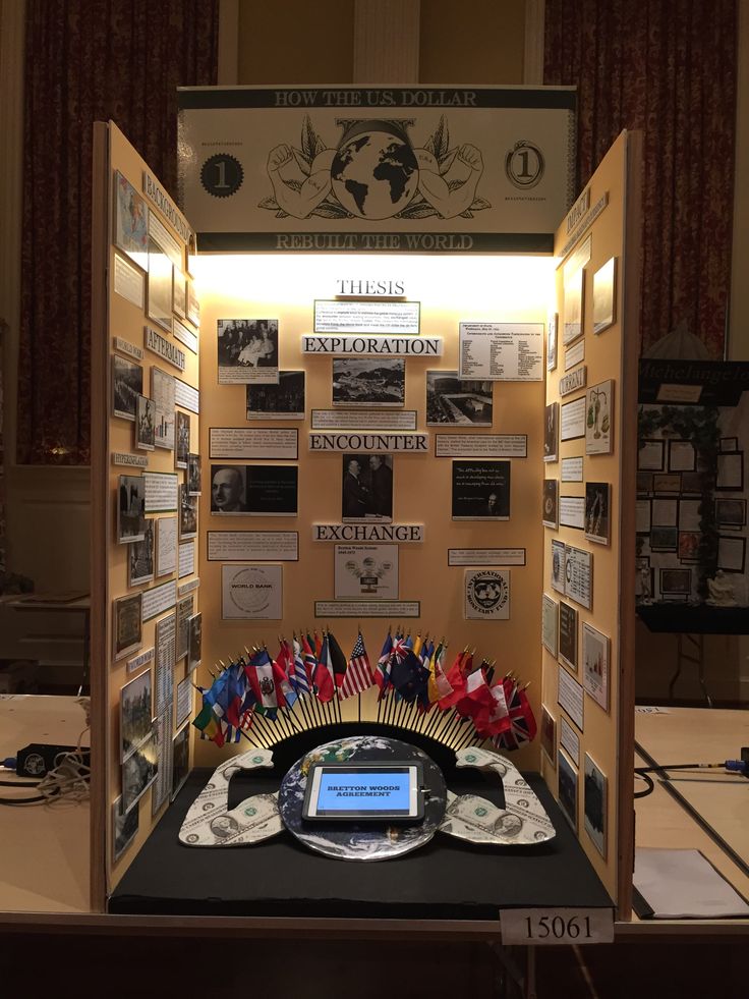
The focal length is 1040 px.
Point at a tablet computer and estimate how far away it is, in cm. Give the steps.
Pixel: (364, 792)
Endpoints: (305, 792), (423, 791)
Apparent span = √((423 - 305)² + (792 - 791)²) = 118 px
True span ≈ 23.4 cm
Distance from the camera = focal length · true span / apparent span = 1040 · 23.4 / 118 = 206.2 cm
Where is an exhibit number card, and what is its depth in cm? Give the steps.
Pixel: (556, 926)
Endpoints: (500, 926), (613, 926)
Apparent span = 613 - 500 = 113 px
True span ≈ 19.3 cm
Distance from the camera = focal length · true span / apparent span = 1040 · 19.3 / 113 = 177.6 cm
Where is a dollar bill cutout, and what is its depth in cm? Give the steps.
Pixel: (492, 817)
Endpoints: (457, 765), (546, 840)
Apparent span = √((546 - 457)² + (840 - 765)²) = 116 px
True span ≈ 23.1 cm
Distance from the camera = focal length · true span / apparent span = 1040 · 23.1 / 116 = 207.1 cm
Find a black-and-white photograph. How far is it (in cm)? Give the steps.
Pixel: (595, 805)
Endpoints: (586, 753), (601, 855)
Apparent span = √((601 - 586)² + (855 - 753)²) = 103 px
True span ≈ 18.9 cm
Distance from the camera = focal length · true span / apparent span = 1040 · 18.9 / 103 = 190.8 cm
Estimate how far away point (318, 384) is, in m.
2.340
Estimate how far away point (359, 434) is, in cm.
234.4
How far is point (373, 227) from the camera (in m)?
2.226
